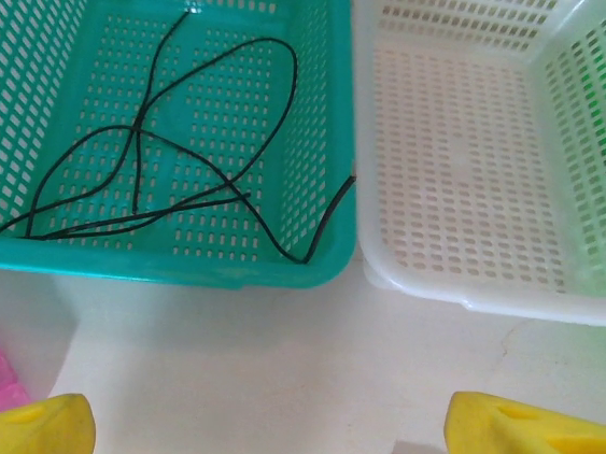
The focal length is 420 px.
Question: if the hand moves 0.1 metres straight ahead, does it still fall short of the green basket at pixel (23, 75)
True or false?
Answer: true

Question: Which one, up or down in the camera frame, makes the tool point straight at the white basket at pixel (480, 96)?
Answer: Direction: up.

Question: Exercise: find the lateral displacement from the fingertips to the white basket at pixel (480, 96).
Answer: Around 0.219 metres right.

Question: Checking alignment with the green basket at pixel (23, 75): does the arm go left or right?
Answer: left

